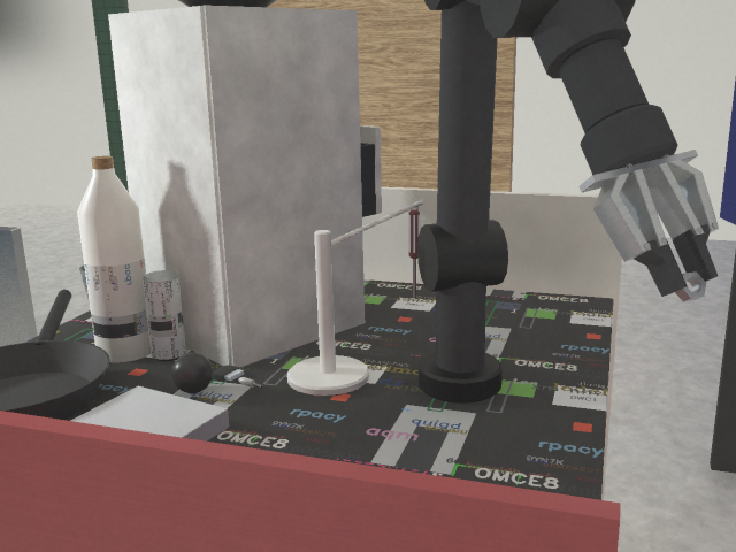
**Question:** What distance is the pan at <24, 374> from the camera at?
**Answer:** 113.2 cm

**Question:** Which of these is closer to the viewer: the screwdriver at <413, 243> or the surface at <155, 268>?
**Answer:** the screwdriver at <413, 243>

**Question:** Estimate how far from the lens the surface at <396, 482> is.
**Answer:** 52.5 cm

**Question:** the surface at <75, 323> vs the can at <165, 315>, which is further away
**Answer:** the surface at <75, 323>

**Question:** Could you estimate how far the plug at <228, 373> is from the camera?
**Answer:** 110.5 cm

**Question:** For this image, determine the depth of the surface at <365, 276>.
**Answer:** 163.3 cm

